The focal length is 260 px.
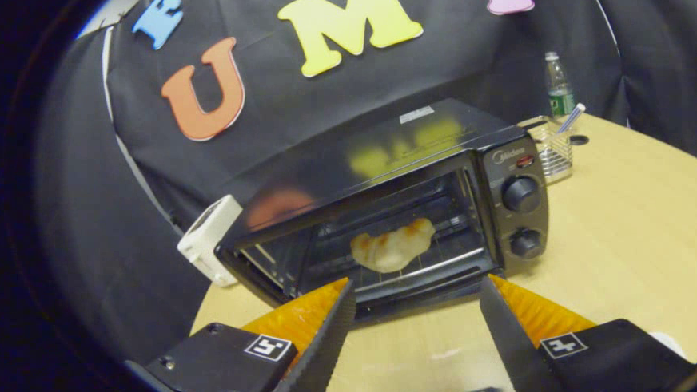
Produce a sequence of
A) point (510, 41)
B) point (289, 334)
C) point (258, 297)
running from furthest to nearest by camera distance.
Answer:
point (510, 41) > point (258, 297) > point (289, 334)

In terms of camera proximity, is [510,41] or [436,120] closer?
[436,120]

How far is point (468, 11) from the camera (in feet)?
1.62

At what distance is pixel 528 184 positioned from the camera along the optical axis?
0.599 ft

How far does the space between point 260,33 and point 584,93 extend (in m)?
1.10

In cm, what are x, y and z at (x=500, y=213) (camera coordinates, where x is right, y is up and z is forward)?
(13.9, -2.0, 20.7)

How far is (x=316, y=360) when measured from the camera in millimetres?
78

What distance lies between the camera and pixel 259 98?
66.0cm

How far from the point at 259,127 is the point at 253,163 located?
11.7 centimetres

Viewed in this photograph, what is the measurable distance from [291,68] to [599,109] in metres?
1.09

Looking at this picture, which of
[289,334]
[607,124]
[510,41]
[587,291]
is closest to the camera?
[289,334]

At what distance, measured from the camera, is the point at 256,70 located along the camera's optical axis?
627 mm

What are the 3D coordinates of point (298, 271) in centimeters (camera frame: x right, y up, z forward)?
(-7.2, -11.6, 33.4)

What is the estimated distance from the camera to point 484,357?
0.19 metres

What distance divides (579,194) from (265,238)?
45.2 cm

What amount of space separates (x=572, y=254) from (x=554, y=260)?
0.03 metres

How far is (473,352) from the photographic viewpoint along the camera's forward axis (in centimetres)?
20.3

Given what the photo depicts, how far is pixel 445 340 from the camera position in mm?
234

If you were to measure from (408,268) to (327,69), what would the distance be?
0.61 metres

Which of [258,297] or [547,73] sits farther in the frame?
[547,73]

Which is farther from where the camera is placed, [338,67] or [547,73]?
[338,67]

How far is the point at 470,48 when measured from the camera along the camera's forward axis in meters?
0.55

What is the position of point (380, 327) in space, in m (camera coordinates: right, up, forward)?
(0.030, -0.193, 0.291)
